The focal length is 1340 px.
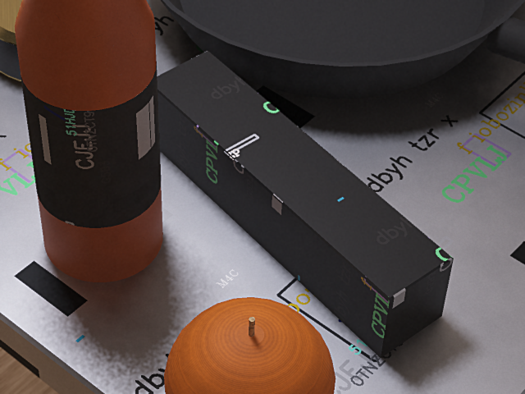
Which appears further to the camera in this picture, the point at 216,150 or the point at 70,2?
the point at 216,150

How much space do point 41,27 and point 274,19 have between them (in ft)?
0.859

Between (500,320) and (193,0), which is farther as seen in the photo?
(193,0)

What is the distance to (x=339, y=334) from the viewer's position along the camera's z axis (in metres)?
0.640

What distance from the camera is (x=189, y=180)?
707mm

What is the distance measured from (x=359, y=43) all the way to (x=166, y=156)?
143 mm

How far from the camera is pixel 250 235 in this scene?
2.230 feet

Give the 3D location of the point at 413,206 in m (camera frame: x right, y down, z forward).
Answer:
(0.078, 0.005, 0.698)

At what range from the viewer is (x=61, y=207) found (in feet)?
2.046

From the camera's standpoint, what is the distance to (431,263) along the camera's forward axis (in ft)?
2.012

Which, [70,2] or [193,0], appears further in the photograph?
[193,0]

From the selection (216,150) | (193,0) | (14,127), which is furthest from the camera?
(193,0)

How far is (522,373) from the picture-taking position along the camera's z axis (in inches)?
24.68

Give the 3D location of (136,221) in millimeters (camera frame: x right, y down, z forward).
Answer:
(-60, 11, 636)

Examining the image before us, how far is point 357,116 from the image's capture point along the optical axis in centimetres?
74.4

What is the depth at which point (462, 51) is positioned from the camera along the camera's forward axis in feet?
2.405

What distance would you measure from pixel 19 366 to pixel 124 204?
1.180m

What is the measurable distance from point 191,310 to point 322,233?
7.6 centimetres

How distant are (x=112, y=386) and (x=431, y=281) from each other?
0.154 metres

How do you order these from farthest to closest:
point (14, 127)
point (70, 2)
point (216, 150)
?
point (14, 127) → point (216, 150) → point (70, 2)

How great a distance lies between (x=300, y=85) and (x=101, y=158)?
0.177 m

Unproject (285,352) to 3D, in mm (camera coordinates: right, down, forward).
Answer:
(9, 64, 550)

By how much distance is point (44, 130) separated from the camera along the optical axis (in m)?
0.591
